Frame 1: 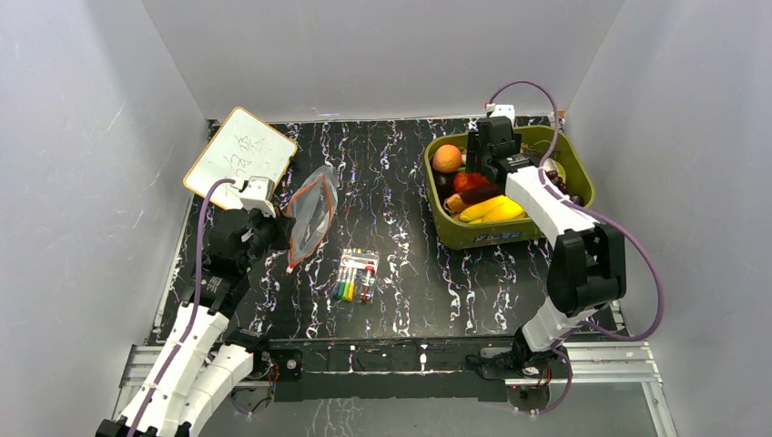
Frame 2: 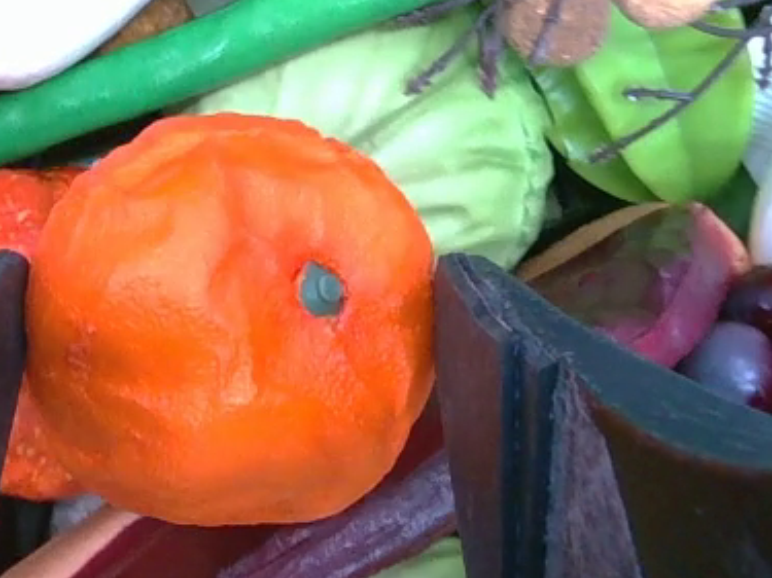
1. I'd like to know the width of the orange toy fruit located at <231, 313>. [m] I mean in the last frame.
0.062 m
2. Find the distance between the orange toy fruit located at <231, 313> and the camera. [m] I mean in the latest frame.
0.126 m
